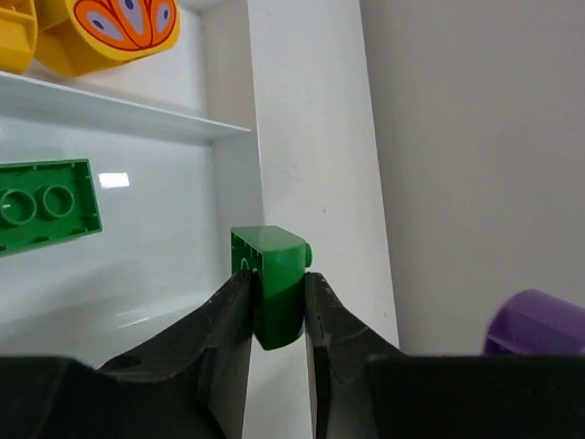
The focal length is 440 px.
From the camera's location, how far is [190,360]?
0.07 m

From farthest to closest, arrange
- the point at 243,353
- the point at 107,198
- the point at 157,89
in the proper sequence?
the point at 157,89 → the point at 107,198 → the point at 243,353

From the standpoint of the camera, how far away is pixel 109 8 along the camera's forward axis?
0.18 meters

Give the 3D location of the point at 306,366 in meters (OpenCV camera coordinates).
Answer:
(0.012, 0.126, 0.370)

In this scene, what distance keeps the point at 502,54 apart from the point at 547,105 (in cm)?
8.0

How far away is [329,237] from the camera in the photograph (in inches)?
16.72

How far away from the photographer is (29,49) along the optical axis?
16.0 centimetres

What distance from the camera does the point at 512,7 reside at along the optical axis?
499 mm

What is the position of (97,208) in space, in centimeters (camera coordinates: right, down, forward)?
(-8.3, -0.5, 18.7)

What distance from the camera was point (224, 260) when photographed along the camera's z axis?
27.4cm

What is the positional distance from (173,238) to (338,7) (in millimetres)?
360

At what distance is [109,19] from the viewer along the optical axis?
0.581 ft

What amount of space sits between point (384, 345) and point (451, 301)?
0.56 meters

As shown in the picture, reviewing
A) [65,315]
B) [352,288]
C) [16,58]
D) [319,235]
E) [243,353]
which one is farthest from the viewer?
[352,288]

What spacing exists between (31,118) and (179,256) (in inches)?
3.97

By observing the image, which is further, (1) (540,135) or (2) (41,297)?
(1) (540,135)

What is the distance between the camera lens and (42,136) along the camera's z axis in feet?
0.60

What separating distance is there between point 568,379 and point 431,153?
572mm

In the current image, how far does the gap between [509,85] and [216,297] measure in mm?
518

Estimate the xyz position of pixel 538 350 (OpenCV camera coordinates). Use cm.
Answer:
(7.4, 3.9, 12.7)

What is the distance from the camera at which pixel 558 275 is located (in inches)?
20.68

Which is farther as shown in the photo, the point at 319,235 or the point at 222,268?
the point at 319,235

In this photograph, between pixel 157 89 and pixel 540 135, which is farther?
pixel 540 135
